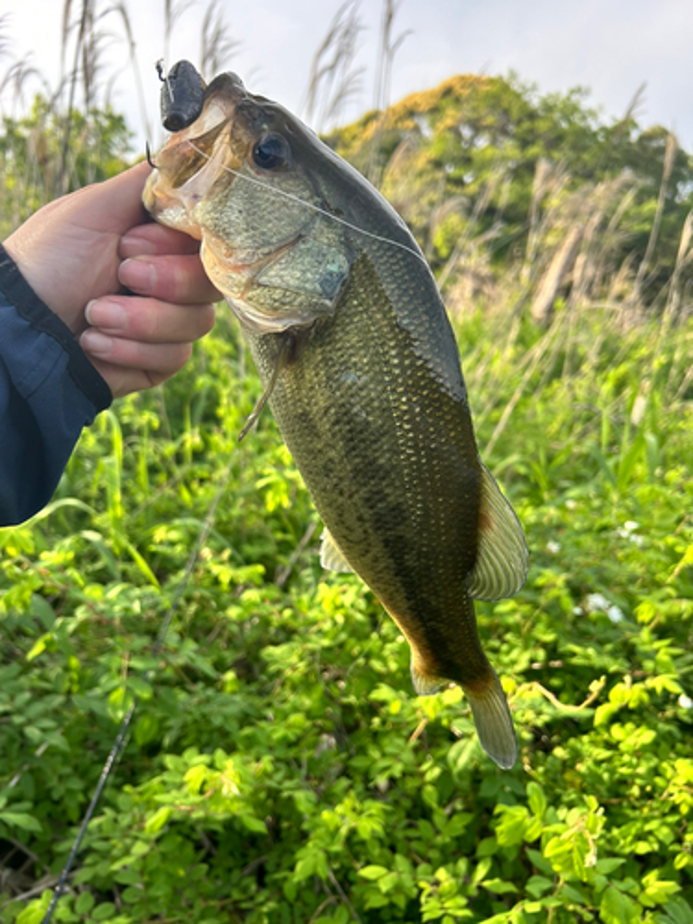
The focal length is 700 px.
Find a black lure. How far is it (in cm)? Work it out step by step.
Location: (182, 97)
Endpoints: (176, 130), (185, 61)
Size in pixels = sqrt((185 - 176)^2 + (130 - 61)^2) = 70 px
Actual size ≈ 3.2 cm
Distance from the camera = focal length * actual size / size in pixels = 700 * 3.2 / 70 = 32.0 cm
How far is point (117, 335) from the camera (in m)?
0.414
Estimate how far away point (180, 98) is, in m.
0.323
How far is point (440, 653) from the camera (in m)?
0.393
